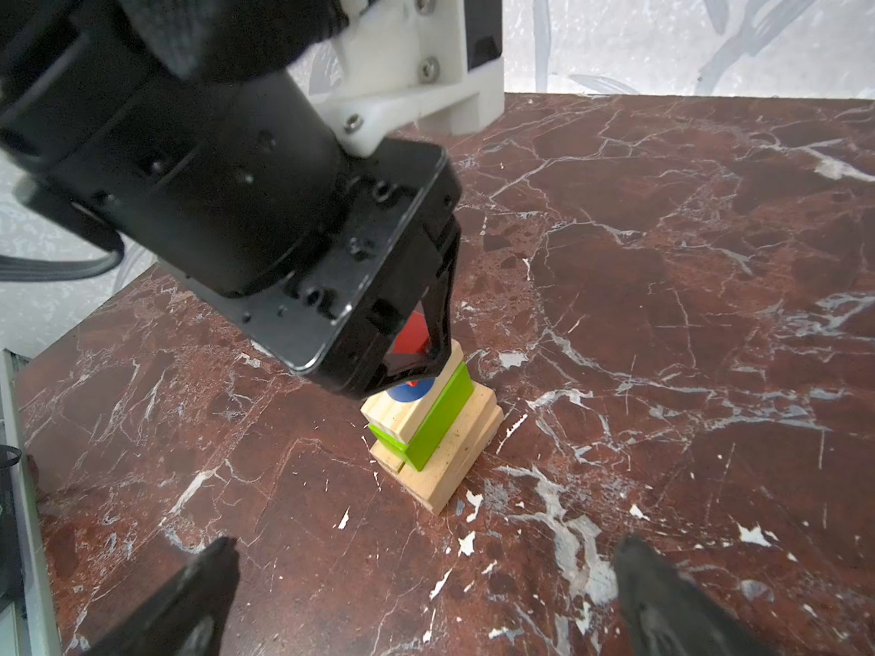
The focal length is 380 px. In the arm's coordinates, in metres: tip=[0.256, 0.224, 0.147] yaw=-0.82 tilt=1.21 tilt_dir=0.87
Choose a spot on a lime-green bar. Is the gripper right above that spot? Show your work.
Lime-green bar: pixel (415, 452)
Going straight down, the gripper lands at: (498, 627)
Error right in the image ~ -0.029 m
Error up in the image ~ 0.073 m
Image right, in the arm's axes = (cos(yaw), sin(yaw)) = (cos(-0.82), sin(-0.82)) = (0.682, -0.731)
Image up, in the arm's axes = (-sin(yaw), cos(yaw)) = (0.731, 0.682)
Move = error right * image right + error up * image up = -0.029 * (0.682, -0.731) + 0.073 * (0.731, 0.682) = (0.034, 0.071) m
New position = tip + move = (0.256, 0.224) + (0.034, 0.071) = (0.290, 0.295) m
Length of the move = sqrt(0.034**2 + 0.071**2) = 0.079 m
Lined up (within 0.02 m)? 0.079 >= 0.02, so no
